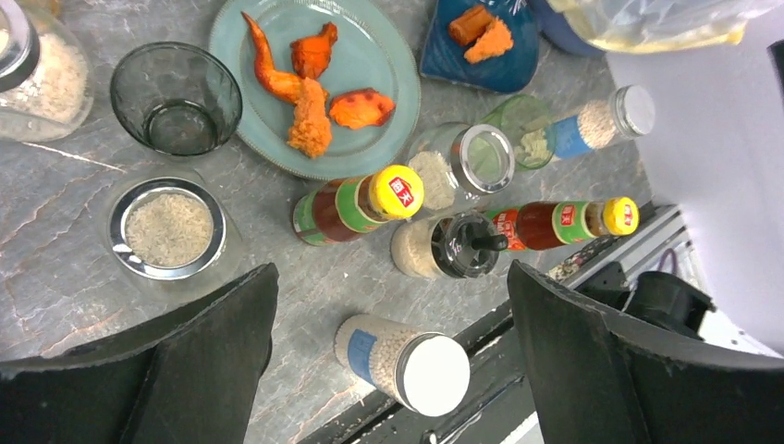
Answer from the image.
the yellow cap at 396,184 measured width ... 3 centimeters.
